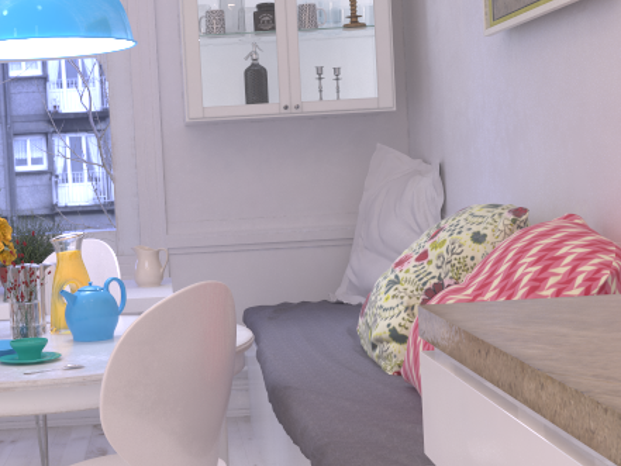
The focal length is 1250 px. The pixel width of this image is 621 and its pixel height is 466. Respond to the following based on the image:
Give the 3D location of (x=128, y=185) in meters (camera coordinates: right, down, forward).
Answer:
(-0.77, -0.20, 5.26)

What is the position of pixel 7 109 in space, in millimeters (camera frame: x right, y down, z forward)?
(-2076, -853, 8409)

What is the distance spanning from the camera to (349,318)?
178 inches

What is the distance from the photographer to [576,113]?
10.6 ft

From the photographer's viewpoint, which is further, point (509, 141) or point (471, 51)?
point (471, 51)

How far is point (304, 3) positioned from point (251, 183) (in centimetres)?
83

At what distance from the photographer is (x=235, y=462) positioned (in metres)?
4.45

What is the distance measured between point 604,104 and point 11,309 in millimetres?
1526

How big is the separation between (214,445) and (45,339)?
64 centimetres

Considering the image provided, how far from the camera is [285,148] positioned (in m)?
5.30

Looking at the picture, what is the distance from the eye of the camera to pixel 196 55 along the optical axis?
15.9ft

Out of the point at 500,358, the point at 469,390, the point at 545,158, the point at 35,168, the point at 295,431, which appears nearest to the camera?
the point at 500,358

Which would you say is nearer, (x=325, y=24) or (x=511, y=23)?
(x=511, y=23)

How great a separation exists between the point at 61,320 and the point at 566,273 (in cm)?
135

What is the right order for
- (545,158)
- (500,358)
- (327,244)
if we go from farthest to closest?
(327,244) > (545,158) > (500,358)

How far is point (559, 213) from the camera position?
3412 millimetres

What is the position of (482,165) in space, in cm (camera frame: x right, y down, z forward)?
(56, -22, 418)

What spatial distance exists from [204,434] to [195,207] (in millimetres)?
3002

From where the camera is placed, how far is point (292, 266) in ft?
17.5

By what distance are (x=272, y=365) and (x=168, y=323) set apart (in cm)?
139

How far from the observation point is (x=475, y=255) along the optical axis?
3297 mm

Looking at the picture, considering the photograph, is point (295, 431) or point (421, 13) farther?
point (421, 13)

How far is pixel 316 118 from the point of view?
17.4 ft
